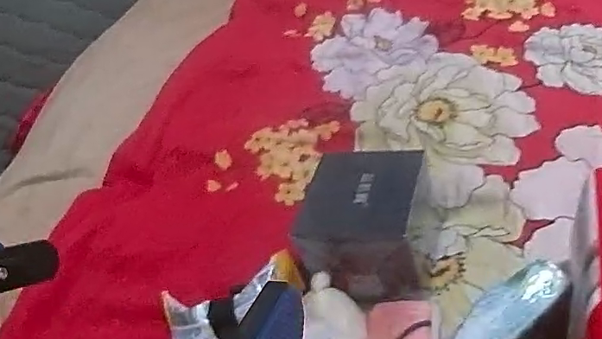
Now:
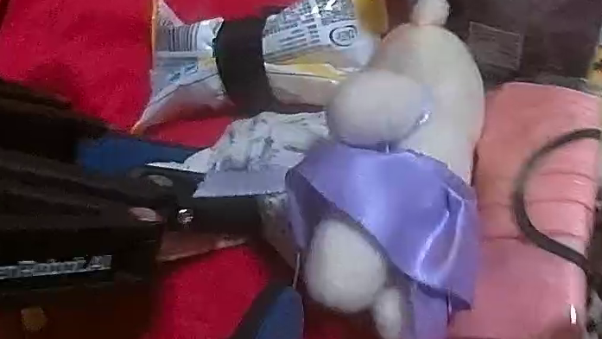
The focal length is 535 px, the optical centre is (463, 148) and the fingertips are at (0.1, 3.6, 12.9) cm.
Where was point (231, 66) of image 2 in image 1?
[219, 327]
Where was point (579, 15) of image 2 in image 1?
[399, 259]
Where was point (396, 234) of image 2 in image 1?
out of view
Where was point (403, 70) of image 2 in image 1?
[315, 316]
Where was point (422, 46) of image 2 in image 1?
[321, 302]
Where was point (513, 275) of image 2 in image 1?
out of view
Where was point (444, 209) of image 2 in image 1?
out of view
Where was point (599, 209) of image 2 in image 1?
out of view
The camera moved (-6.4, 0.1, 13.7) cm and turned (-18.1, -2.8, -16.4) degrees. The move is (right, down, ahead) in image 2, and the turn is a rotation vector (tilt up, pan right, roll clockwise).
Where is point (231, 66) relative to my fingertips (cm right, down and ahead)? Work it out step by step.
Match in image 1: (219, 327)
Lens distortion: too large to triangulate
Estimated depth ≈ 18.4 cm
Right of the camera ≈ -8.6 cm
Down from the camera ≈ -3.1 cm
From the fingertips = (right, down, depth) - fingertips = (-8.6, -3.1, 18.4) - (0.1, 3.6, 12.9) = (-8.7, -6.7, 5.5) cm
Between the fingers? no
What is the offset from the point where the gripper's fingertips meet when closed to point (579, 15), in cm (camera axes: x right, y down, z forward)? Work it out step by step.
Match in image 1: (399, 259)
Lens distortion: small
With the camera's turn undone = (399, 259) rotated by (18.1, 2.8, 16.4) degrees = (421, 72)
Shift in x = 421 - 579 = -158 px
Pixels from centre = 421 - 463 = -42 px
Depth = (focal length × move right - pixels from centre × move ahead) / shift = (535 × (-6.4) - (-42) × 13.7) / (-158) = (-3424 - (-575.4)) / (-158) = -2848.6 / (-158) = 18.0 cm
Right of the camera ≈ 4.0 cm
Down from the camera ≈ -4.6 cm
From the fingertips = (right, down, depth) - fingertips = (4.0, -4.6, 18.0) - (0.1, 3.6, 12.9) = (3.9, -8.2, 5.1) cm
Between the fingers? no
